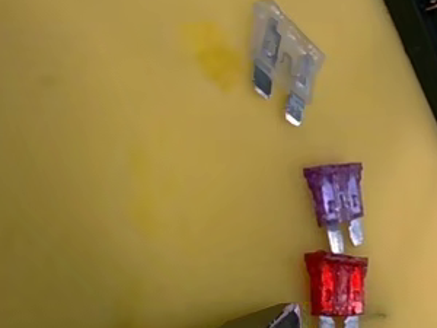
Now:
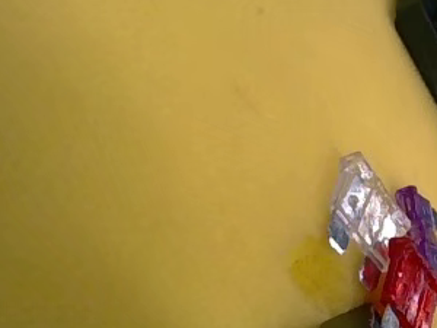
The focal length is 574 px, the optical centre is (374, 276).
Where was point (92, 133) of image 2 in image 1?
out of view
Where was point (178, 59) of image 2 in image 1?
out of view
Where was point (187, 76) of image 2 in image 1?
out of view
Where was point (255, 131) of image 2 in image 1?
out of view
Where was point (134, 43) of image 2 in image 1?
out of view
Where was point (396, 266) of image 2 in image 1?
moved
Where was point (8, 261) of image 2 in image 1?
out of view
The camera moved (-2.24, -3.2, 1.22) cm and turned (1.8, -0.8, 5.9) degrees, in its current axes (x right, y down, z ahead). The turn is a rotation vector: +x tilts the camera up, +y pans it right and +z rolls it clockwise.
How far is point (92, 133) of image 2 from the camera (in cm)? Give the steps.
Match in image 1: out of view, so can't triangulate
Estimated depth ≈ 6.0 cm
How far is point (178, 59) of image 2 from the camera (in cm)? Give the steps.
Match in image 1: out of view, so can't triangulate
Estimated depth ≈ 7.3 cm
